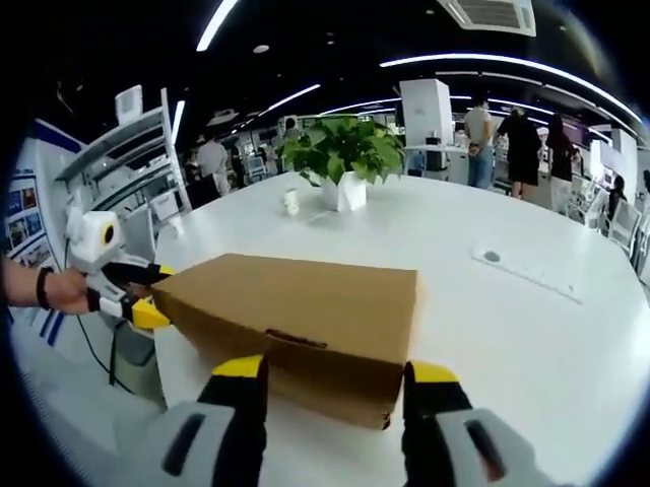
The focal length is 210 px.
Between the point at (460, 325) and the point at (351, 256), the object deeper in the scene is the point at (351, 256).
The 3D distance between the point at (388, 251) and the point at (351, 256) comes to 7.8 centimeters.
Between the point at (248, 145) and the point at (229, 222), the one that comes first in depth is the point at (229, 222).
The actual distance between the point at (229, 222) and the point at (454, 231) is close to 80.0 centimeters.
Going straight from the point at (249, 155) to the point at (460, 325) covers 590.4 centimeters.
